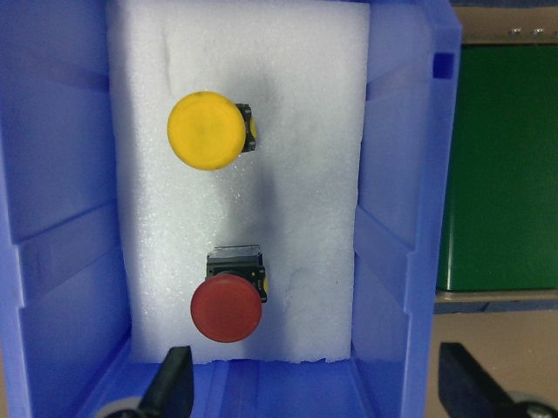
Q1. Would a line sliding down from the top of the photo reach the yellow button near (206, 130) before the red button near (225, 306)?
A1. Yes.

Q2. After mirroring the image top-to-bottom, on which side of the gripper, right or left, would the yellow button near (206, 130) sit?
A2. Left.

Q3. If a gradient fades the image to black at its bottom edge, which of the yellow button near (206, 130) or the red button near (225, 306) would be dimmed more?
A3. The red button.

